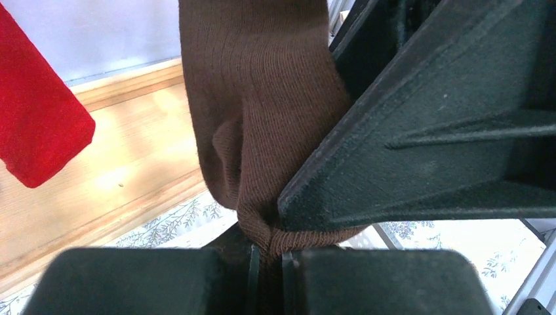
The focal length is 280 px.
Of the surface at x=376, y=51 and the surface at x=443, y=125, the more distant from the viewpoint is the surface at x=376, y=51.
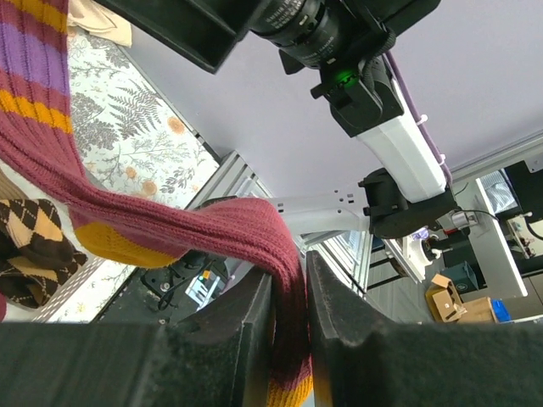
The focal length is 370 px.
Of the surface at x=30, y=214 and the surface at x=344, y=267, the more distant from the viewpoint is the surface at x=344, y=267.
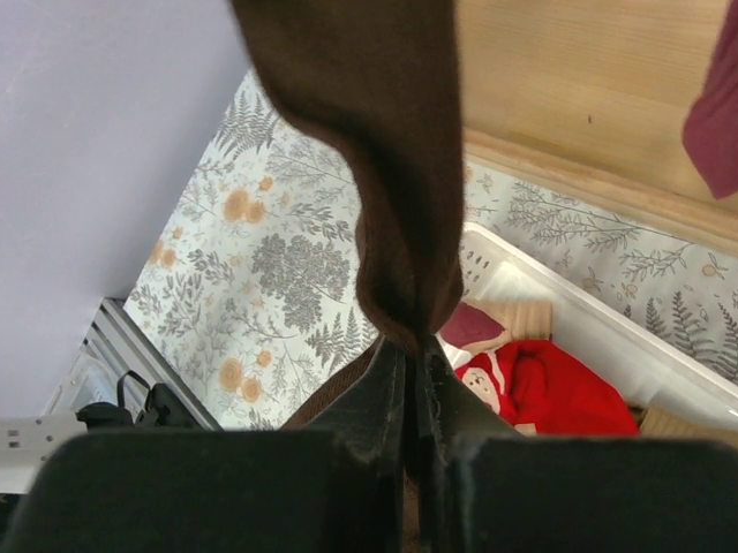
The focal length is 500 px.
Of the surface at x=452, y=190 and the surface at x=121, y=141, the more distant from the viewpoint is the surface at x=121, y=141.
